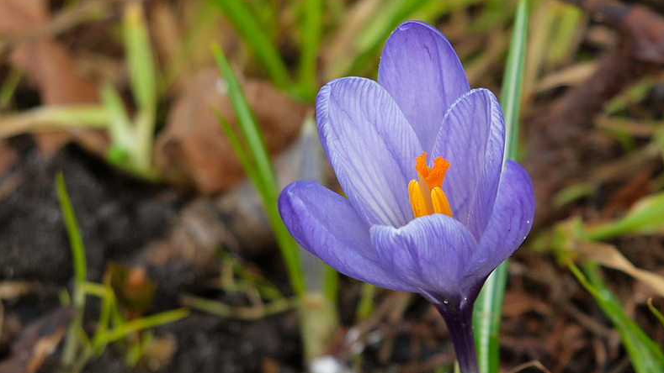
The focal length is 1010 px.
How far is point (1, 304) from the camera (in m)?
0.215
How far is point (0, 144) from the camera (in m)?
0.249
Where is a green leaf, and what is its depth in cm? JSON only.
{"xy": [499, 277], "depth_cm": 17.8}
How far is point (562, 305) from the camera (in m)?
0.207
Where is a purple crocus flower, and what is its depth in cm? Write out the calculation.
Position in the image: (415, 178)
Endpoints: (392, 34), (458, 357)
Size in pixels = √((458 − 392)² + (357 − 34)²) = 330 px
Real size ≈ 5.0 cm
Distance from the camera = focal length × real size ÷ size in pixels = 1010 × 5.0 ÷ 330 = 15.3 cm
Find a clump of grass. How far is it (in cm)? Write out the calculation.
Position in the image: (108, 310)
Endpoints: (58, 174), (129, 362)
Size in pixels = √((129 − 58)² + (362 − 174)²) = 201 px
Real size ≈ 4.1 cm
Distance from the camera = focal length × real size ÷ size in pixels = 1010 × 4.1 ÷ 201 = 20.6 cm
